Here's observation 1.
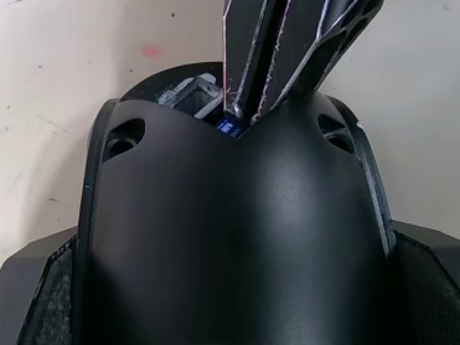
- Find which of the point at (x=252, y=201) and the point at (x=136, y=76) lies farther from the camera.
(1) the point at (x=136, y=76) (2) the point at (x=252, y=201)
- (1) the point at (x=136, y=76)
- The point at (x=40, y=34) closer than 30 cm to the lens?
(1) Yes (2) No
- (1) Yes
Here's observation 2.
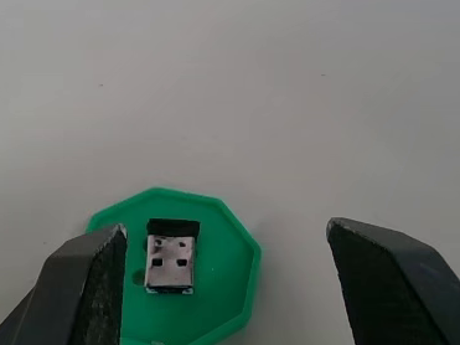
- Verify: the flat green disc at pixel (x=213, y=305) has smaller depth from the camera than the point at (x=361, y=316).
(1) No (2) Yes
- (1) No
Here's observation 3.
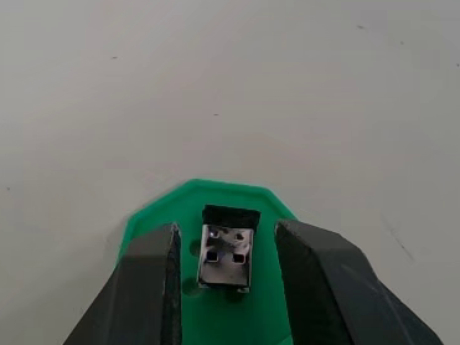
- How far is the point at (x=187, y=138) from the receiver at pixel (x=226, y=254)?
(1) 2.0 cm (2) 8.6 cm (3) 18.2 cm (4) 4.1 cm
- (4) 4.1 cm
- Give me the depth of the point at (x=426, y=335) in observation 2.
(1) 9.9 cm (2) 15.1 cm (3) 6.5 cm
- (3) 6.5 cm
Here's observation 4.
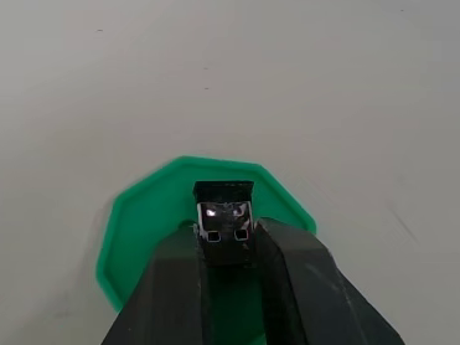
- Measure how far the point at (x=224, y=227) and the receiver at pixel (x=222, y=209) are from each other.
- 0.5 cm
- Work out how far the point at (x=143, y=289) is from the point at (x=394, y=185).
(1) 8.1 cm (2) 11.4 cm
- (1) 8.1 cm
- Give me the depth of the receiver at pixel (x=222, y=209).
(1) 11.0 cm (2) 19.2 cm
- (1) 11.0 cm
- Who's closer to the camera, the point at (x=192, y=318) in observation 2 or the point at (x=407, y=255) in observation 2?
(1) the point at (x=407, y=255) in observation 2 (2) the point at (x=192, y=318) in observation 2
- (1) the point at (x=407, y=255) in observation 2
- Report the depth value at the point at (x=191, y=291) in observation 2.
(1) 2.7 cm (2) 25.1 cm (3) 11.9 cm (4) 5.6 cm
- (3) 11.9 cm
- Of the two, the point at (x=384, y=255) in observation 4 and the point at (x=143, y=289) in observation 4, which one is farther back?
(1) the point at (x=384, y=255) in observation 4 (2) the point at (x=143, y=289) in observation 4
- (1) the point at (x=384, y=255) in observation 4
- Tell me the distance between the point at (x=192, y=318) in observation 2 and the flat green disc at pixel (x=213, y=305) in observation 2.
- 0.6 cm
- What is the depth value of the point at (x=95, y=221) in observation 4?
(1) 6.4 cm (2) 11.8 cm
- (2) 11.8 cm
